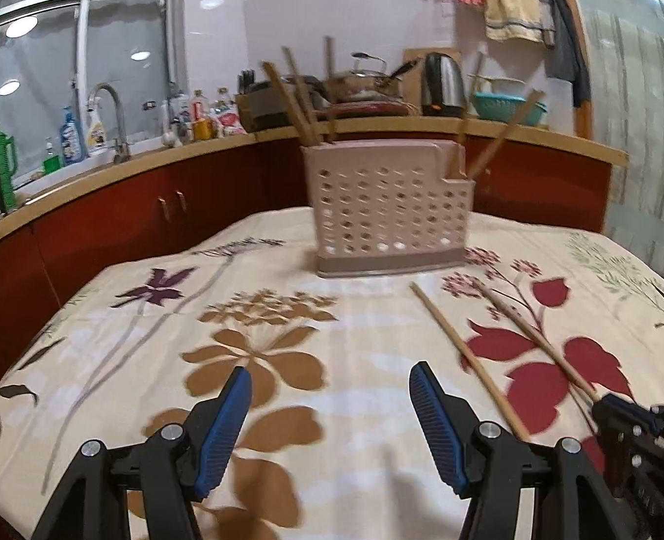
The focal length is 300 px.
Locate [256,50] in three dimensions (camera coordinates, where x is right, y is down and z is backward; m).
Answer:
(-0.442, -1.328, -1.411)

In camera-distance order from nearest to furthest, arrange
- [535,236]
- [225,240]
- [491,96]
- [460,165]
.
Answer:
[460,165], [535,236], [225,240], [491,96]

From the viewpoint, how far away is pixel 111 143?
986mm

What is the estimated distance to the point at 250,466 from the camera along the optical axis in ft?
0.481

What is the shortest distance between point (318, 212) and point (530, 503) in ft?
1.024

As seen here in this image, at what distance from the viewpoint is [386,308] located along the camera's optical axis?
11.18 inches

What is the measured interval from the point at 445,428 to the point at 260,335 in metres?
0.211

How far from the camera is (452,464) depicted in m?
0.065

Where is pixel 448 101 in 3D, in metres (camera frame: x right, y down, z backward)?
(0.348, -0.514, -0.754)

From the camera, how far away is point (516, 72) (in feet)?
2.806

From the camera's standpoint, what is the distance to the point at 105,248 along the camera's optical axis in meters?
0.606

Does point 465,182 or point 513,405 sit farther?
point 465,182

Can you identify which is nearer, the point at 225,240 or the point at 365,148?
the point at 365,148

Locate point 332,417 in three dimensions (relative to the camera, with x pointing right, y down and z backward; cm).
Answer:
(0.0, 9.5, -17.8)

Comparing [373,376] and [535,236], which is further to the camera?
[535,236]

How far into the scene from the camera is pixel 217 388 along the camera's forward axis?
20.5 cm

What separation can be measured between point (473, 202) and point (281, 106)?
0.789 metres

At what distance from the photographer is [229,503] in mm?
123

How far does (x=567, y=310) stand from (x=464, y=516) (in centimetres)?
24.6

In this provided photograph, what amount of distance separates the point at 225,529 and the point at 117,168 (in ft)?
2.598

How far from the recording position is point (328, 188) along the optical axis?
0.995ft

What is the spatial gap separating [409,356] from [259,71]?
183.4 centimetres

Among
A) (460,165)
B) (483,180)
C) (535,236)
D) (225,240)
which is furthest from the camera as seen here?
(483,180)
